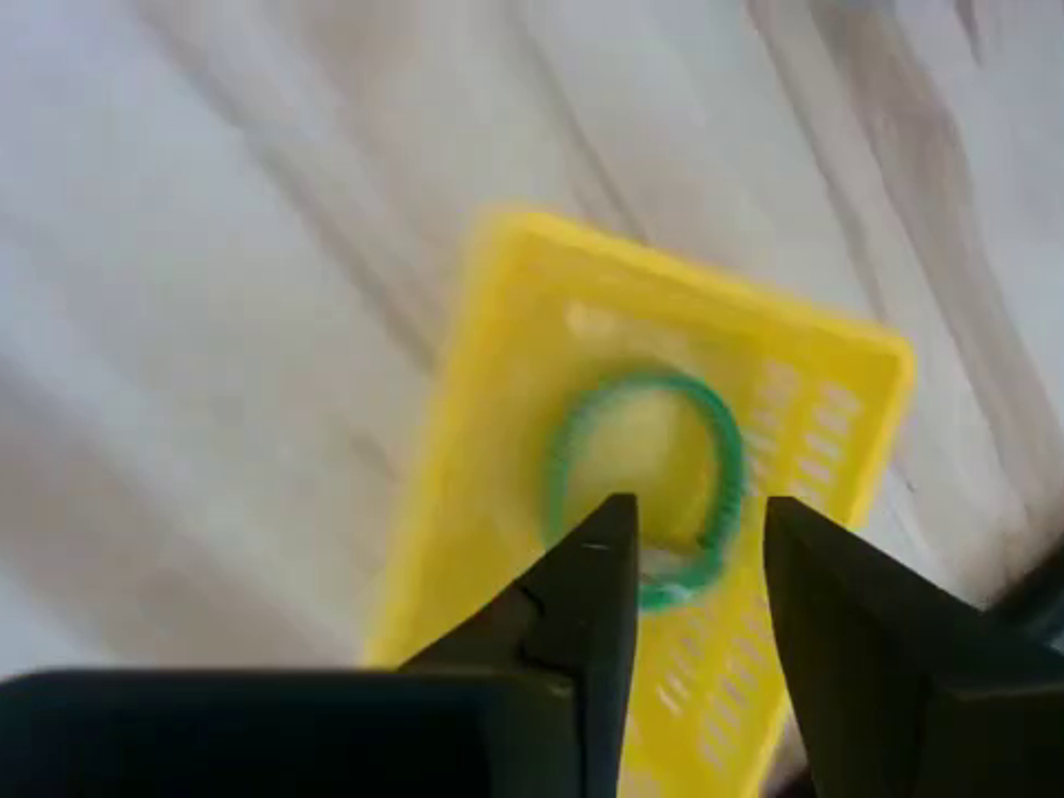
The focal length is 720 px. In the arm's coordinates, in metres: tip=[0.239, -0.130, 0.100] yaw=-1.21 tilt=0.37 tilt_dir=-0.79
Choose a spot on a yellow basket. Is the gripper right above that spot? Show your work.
Yellow basket: pixel (586, 302)
Where the gripper would land: (547, 392)
Offset right in the picture ~ 0.012 m
Offset up in the picture ~ 0.025 m
Picture right, in the arm's axes = (cos(yaw), sin(yaw)) = (cos(-1.21), sin(-1.21)) = (0.353, -0.936)
Picture up, in the arm's axes = (-sin(yaw), cos(yaw)) = (0.936, 0.353)
Move = offset right * picture right + offset up * picture up = 0.012 * (0.353, -0.936) + 0.025 * (0.936, 0.353) = (0.028, -0.002) m
New position = tip + move = (0.239, -0.130) + (0.028, -0.002) = (0.267, -0.132) m
Distance to move = sqrt(0.028**2 + (-0.002)**2) = 0.028 m
Lined up (within 0.02 m)? 0.028 >= 0.02, so no
